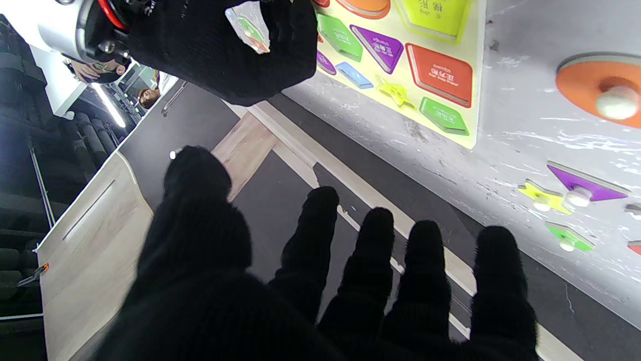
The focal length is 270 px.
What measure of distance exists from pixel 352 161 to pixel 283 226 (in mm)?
243

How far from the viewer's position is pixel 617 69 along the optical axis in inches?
4.13

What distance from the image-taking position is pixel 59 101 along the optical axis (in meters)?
2.688

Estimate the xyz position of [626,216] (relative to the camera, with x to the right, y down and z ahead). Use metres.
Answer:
(0.201, 0.027, 0.177)

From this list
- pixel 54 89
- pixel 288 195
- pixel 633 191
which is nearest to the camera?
pixel 633 191

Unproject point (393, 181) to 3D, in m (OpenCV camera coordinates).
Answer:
(0.156, 0.010, 0.603)

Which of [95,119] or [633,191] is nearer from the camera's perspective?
[633,191]

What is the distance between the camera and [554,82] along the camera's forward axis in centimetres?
13.2

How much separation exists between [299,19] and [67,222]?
4.174 feet

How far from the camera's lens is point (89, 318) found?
807 mm

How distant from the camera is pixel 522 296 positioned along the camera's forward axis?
10.1 cm

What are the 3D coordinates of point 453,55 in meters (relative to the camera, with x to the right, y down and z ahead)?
(0.078, -0.072, 0.162)

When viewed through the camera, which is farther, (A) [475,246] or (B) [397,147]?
(A) [475,246]

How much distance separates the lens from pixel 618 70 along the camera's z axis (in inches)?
4.13

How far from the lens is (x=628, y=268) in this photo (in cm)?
23.1

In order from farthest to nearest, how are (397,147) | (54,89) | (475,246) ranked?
(54,89) → (475,246) → (397,147)

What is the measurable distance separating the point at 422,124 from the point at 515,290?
192 mm

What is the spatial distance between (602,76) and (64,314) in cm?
130.6

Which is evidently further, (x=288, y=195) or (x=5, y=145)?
(x=5, y=145)

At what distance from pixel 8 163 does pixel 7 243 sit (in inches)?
29.57

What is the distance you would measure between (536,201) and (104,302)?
1.068m

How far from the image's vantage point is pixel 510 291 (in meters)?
0.101

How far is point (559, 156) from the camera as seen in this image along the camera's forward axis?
17.4cm
